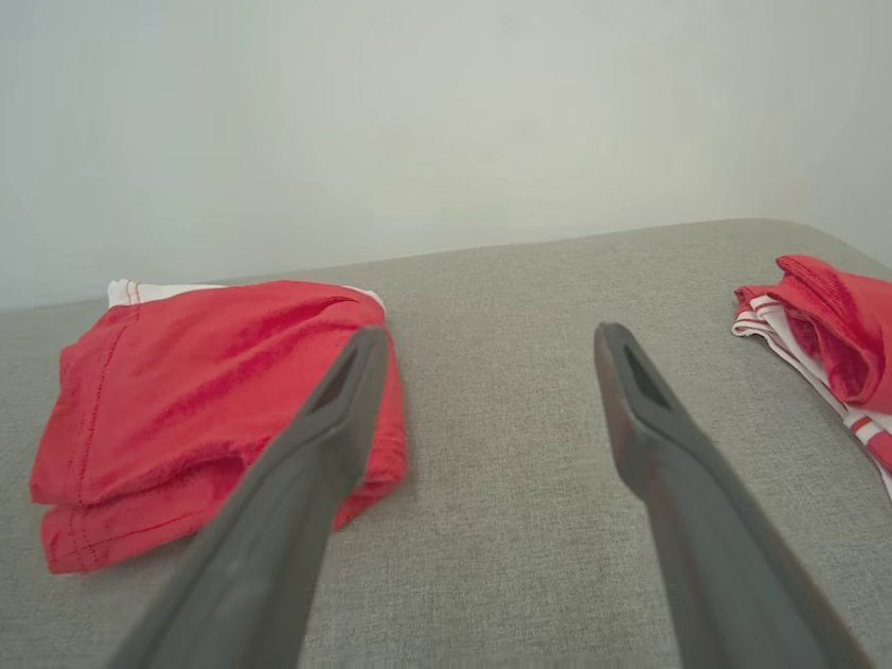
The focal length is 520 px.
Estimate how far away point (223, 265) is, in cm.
66.4
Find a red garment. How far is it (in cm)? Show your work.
Pixel: (195, 368)
Endpoints: (42, 539), (273, 282)
Apparent span = √((273 - 42)² + (539 - 282)²) = 346 px
True span ≈ 16.2 cm
Depth = focal length · true span / apparent span = 520 · 16.2 / 346 = 24.3 cm
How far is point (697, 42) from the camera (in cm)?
57.6
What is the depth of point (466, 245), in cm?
67.4
